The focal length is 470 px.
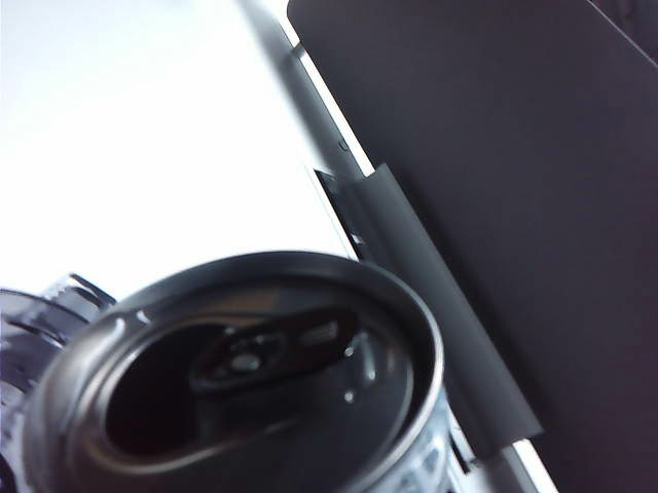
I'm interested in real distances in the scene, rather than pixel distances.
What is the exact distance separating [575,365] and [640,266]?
0.379ft

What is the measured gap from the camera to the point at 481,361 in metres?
0.508

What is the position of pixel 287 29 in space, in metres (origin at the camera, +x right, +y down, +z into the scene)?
(-0.084, -0.384, 0.834)

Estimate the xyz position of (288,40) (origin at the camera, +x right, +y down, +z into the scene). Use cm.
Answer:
(-8.3, -36.4, 83.5)

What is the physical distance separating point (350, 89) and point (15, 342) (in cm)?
63.9

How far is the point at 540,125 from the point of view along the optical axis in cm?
52.2

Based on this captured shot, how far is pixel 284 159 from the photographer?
20.99 inches

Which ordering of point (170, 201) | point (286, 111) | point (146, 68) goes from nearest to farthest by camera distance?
point (170, 201) < point (146, 68) < point (286, 111)

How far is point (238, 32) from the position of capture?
2.222ft

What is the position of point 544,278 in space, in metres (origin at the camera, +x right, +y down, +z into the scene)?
(0.224, 0.036, 0.503)

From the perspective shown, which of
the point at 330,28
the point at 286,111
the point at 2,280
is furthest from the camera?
the point at 330,28

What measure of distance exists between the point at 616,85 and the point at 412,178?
0.243m

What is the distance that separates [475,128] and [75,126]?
0.432 metres

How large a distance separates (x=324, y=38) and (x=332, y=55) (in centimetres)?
3.9

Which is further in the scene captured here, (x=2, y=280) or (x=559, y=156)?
(x=559, y=156)

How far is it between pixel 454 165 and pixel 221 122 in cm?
28.6

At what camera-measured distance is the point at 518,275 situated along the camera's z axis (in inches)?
20.51

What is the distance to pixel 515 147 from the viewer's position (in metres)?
0.537

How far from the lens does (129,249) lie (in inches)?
11.53

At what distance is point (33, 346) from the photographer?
0.136 meters

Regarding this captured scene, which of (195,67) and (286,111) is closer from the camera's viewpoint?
(195,67)

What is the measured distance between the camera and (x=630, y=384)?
0.445m

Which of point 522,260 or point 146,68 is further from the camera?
point 522,260
